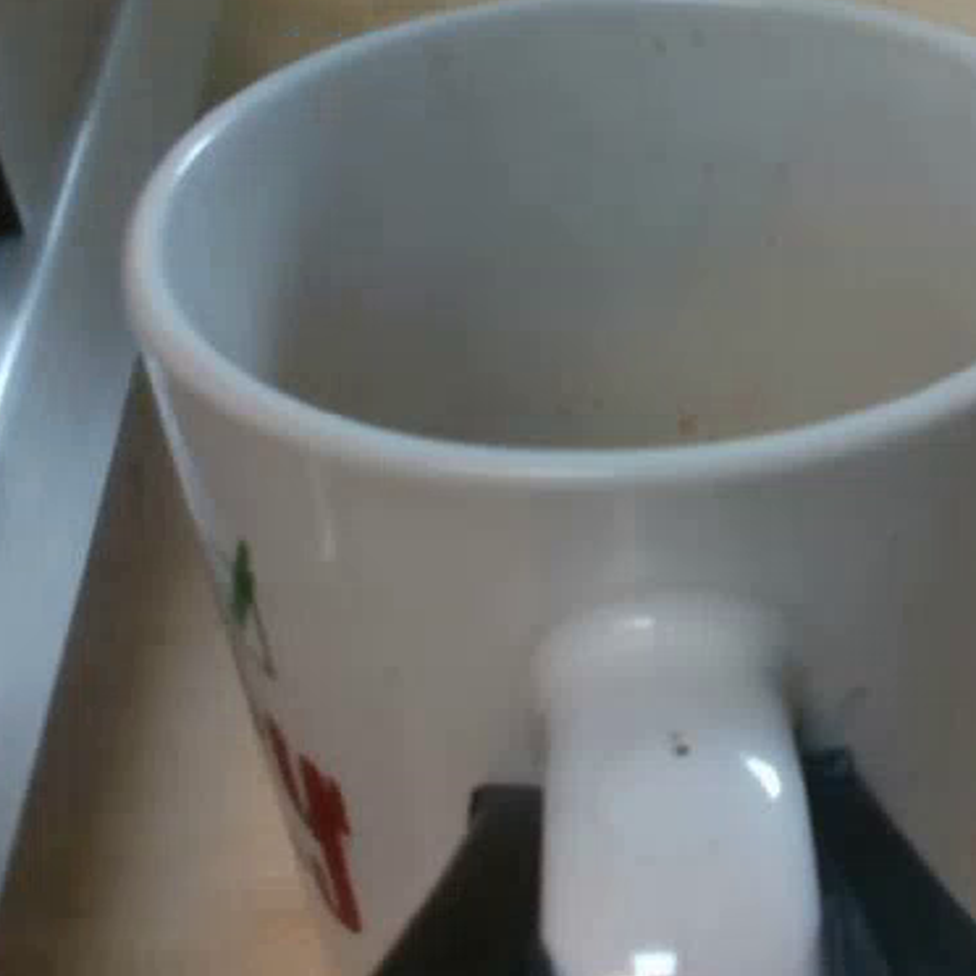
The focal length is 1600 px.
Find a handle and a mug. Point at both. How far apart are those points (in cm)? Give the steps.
Handle: at (678, 854), depth ≈ 9.5 cm
Mug: at (630, 352), depth ≈ 19.4 cm
Offset in the image plane ≈ 4.1 cm
Depth offset = 19.4 - 9.5 = 9.9 cm
Distance = √(offset in the image plane² + depth offset²) = √(4.1² + 9.9²) = 10.7 cm
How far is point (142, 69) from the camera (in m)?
0.266
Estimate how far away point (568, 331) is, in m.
0.191
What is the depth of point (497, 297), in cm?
18.5
